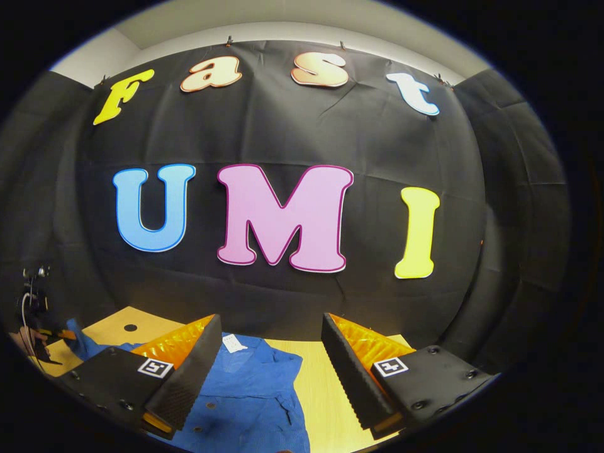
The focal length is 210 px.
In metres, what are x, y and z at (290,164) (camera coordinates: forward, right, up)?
(0.537, -0.028, 0.197)

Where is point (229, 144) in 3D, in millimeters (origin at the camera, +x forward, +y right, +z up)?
(526, -205, 283)

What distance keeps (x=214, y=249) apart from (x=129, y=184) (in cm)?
42.2

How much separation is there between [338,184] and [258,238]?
280 millimetres

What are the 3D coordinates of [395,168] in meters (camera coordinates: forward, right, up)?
(0.554, 0.298, 0.201)

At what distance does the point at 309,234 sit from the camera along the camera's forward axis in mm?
544

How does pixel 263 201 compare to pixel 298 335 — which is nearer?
pixel 263 201

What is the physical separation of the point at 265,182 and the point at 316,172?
0.143 m

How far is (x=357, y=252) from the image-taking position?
56.1cm

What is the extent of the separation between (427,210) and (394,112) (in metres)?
0.400

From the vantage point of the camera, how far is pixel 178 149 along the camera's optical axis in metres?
0.510

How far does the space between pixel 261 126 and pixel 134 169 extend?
1.550 ft

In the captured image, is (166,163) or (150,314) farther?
(150,314)

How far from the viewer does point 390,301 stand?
0.591 m

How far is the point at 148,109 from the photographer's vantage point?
0.455 meters

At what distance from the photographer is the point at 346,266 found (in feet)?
1.850

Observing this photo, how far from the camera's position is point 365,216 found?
0.554 metres

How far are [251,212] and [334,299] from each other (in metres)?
0.387

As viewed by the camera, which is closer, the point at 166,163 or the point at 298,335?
the point at 166,163

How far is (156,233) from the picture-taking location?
52.6cm

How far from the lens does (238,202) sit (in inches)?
21.06
